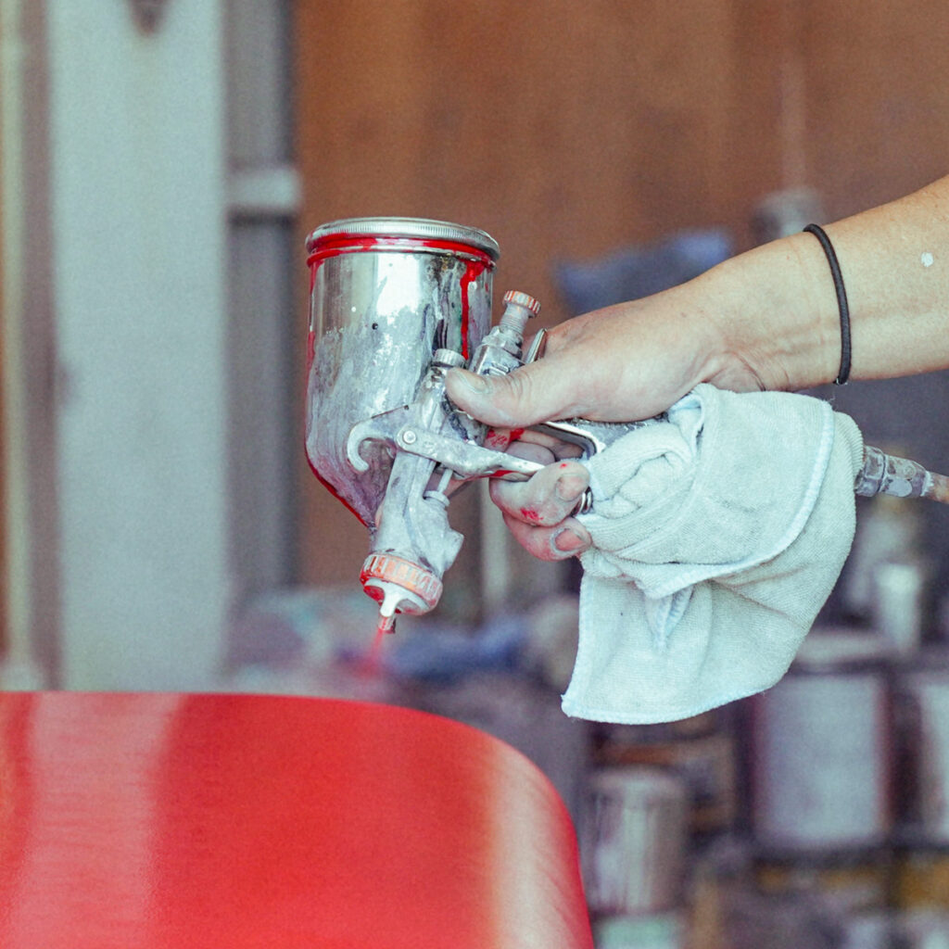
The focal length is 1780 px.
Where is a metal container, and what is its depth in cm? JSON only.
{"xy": [385, 328], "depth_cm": 91.5}
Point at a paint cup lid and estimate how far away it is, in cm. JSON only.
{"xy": [403, 233], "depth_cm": 90.8}
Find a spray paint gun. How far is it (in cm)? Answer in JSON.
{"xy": [400, 389], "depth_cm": 92.0}
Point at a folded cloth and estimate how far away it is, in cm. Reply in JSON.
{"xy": [711, 552], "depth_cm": 94.2}
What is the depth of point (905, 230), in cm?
103.2
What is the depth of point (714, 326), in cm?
101.4
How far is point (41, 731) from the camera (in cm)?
95.2
